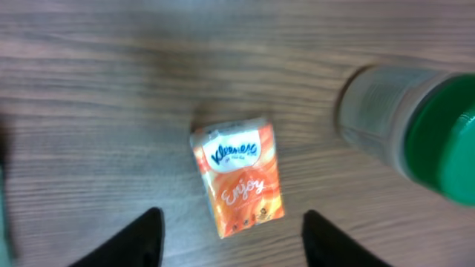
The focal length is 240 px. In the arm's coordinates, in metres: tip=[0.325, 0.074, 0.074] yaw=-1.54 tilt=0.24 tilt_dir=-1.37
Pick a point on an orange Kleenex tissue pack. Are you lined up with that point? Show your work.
Orange Kleenex tissue pack: pixel (240, 176)
Spot straight below the gripper: (214, 156)
Offset right in the image ≈ 0.016 m
Offset up in the image ≈ -0.015 m
Image right, in the arm's axes = (cos(yaw), sin(yaw)) = (cos(-1.54), sin(-1.54)) = (0.031, -1.000)
Image up, in the arm's axes = (-sin(yaw), cos(yaw)) = (1.000, 0.031)
Move = offset right × image right + offset up × image up = 0.016 × (0.031, -1.000) + (-0.015) × (1.000, 0.031) = (-0.015, -0.016) m
Goal = tip + move = (0.325, 0.074) + (-0.015, -0.016) = (0.310, 0.058) m
Length of the move = √((-0.015)² + (-0.016)²) = 0.022 m
Lined up (within 0.02 m)? 0.022 ≥ 0.02, so no
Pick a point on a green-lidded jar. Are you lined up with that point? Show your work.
Green-lidded jar: pixel (416, 133)
Spot straight below the gripper: (214, 156)
Offset right in the image ≈ 0.099 m
Offset up in the image ≈ 0.022 m
Image right, in the arm's axes = (cos(yaw), sin(yaw)) = (cos(-1.54), sin(-1.54)) = (0.031, -1.000)
Image up, in the arm's axes = (-sin(yaw), cos(yaw)) = (1.000, 0.031)
Move = offset right × image right + offset up × image up = 0.099 × (0.031, -1.000) + 0.022 × (1.000, 0.031) = (0.025, -0.098) m
Goal = tip + move = (0.325, 0.074) + (0.025, -0.098) = (0.350, -0.024) m
Length of the move = √(0.025² + (-0.098)²) = 0.101 m
Lined up (within 0.02 m)? 0.101 ≥ 0.02, so no
